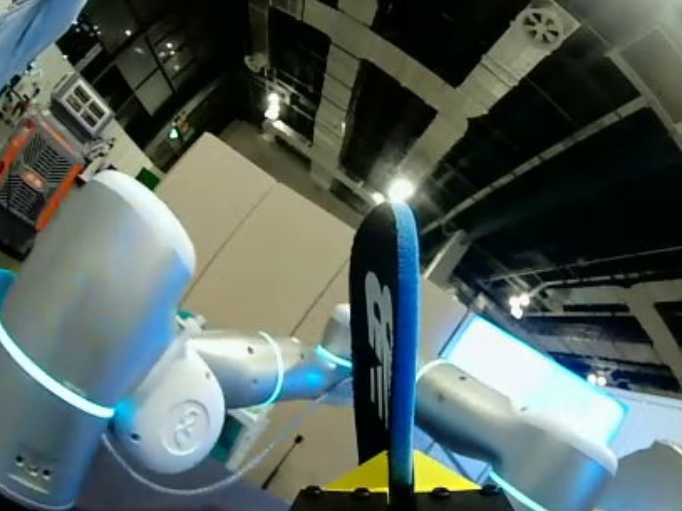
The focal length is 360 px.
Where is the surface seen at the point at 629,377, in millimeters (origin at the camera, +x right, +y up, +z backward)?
(7763, -3072, -6841)

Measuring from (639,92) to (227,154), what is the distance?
18.545 ft

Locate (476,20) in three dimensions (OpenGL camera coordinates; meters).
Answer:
(2.008, 4.135, -4.773)

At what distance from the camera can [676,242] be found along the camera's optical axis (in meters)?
4.348

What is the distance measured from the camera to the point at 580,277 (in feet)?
22.071

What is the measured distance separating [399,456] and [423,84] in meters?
7.092

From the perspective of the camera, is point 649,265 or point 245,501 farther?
point 649,265

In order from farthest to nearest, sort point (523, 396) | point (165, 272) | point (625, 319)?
point (625, 319)
point (523, 396)
point (165, 272)

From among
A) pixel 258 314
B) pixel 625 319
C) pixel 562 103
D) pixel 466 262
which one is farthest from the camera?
pixel 466 262

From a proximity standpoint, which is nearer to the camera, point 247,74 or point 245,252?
point 245,252

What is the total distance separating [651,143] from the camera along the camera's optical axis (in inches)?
153.02

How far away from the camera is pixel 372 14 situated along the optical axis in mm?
5499

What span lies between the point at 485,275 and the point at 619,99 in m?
5.873

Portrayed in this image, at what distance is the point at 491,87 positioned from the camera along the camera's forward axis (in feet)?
17.664

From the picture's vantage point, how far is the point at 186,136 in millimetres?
8646

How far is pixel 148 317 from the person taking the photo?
0.178m

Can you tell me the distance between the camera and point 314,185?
32.511ft

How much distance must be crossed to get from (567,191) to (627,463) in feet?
22.457

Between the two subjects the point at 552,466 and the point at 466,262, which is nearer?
the point at 552,466

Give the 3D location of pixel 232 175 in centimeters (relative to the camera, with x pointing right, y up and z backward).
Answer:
(-79.3, 59.2, -244.0)

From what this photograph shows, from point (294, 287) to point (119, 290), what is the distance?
6.781ft

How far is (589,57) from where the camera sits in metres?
3.873

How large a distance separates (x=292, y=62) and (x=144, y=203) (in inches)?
359.28
